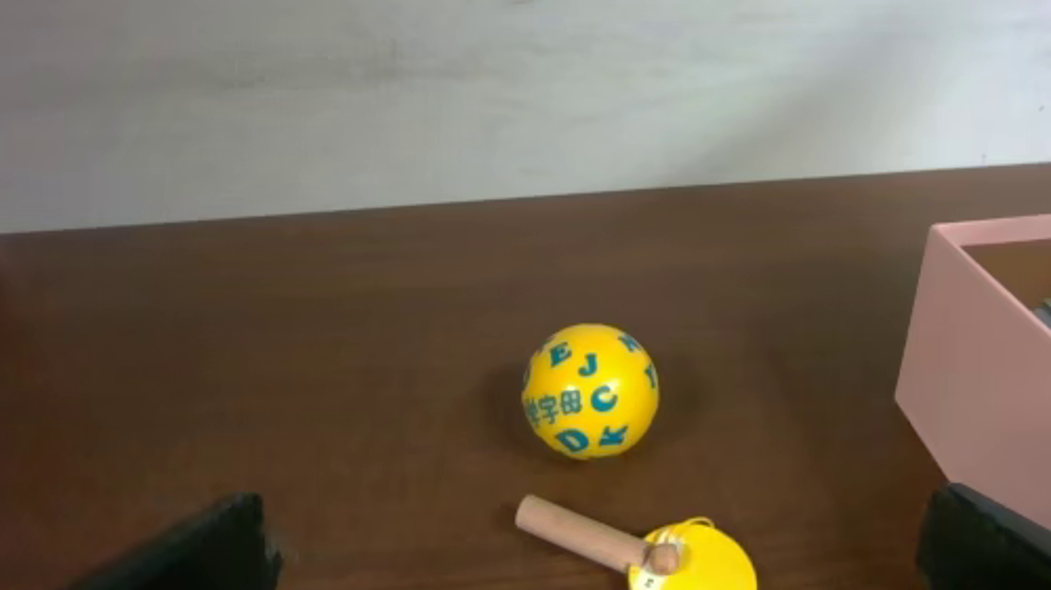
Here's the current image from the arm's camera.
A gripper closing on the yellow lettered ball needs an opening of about 6 centimeters.
